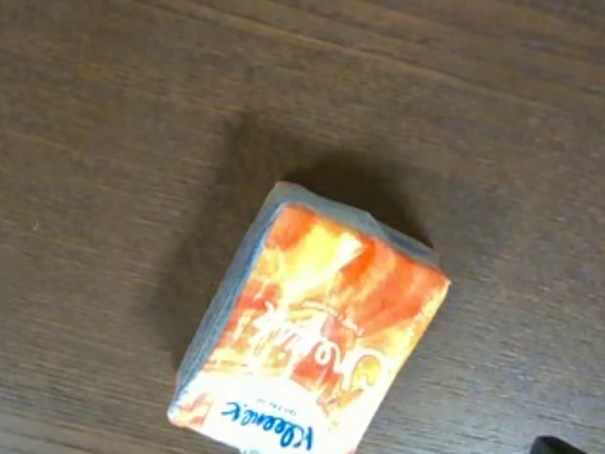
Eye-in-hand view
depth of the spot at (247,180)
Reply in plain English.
The depth of the spot at (247,180) is 18.4 cm.

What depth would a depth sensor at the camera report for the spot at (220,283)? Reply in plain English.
Seen from the camera, the spot at (220,283) lies at a depth of 19.2 cm.

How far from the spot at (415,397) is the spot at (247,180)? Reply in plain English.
The direct distance between the spot at (247,180) and the spot at (415,397) works out to 8.8 cm.

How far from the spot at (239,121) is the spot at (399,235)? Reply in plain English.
The 3D distance between the spot at (399,235) and the spot at (239,121) comes to 5.6 cm.

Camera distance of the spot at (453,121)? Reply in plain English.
Along the camera's viewing axis, the spot at (453,121) is 18.1 cm out.

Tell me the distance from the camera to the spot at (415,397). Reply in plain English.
Measured from the camera, the spot at (415,397) is 20.3 cm away.

